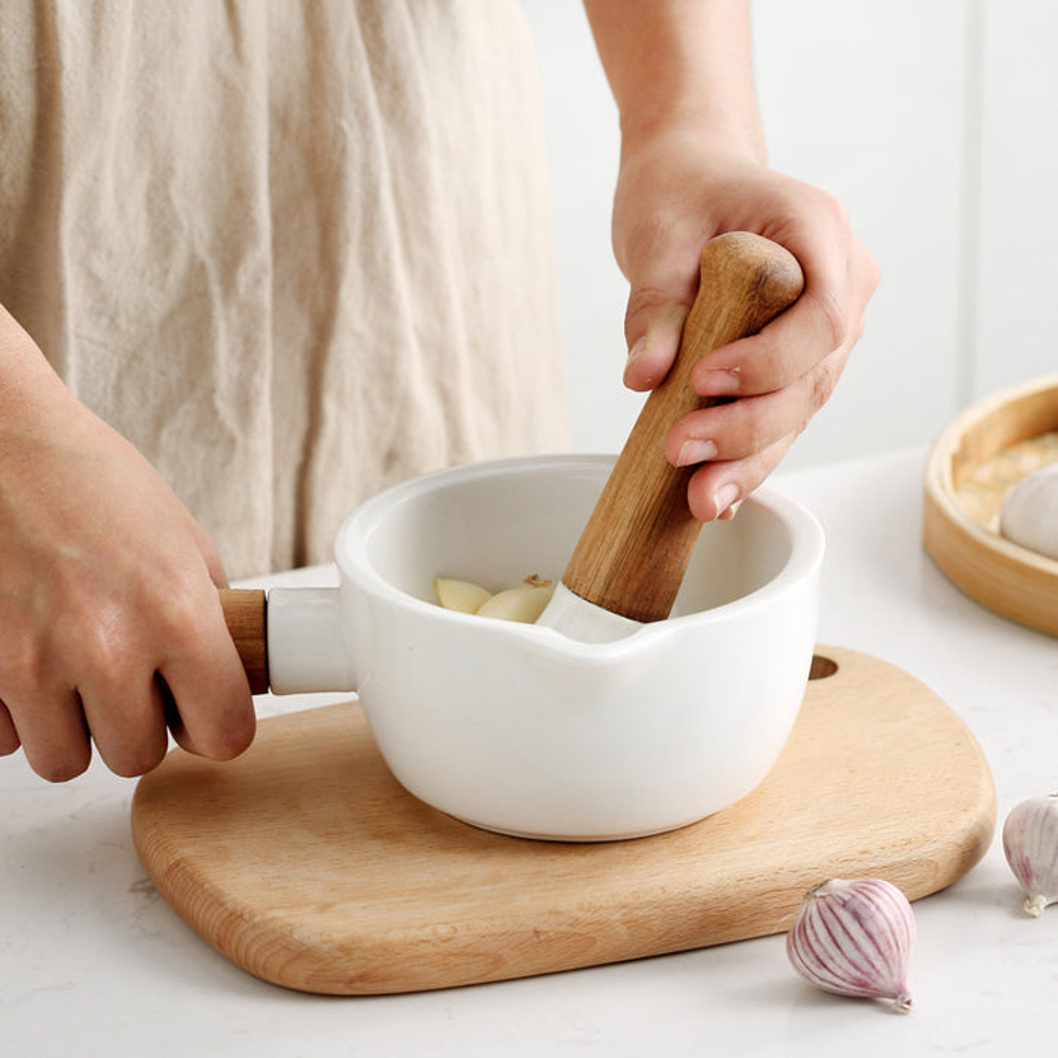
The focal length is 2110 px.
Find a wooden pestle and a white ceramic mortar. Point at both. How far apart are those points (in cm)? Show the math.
Wooden pestle: pixel (641, 473), depth ≈ 60.7 cm
White ceramic mortar: pixel (544, 682), depth ≈ 56.6 cm
Gap across the image ≈ 6.4 cm
Depth gap = 60.7 - 56.6 = 4.1 cm
Total distance = √(gap across the image² + depth gap²) = √(6.4² + 4.1²) = 7.6 cm
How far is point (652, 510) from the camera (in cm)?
60.5
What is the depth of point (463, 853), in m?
0.602
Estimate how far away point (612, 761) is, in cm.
57.7
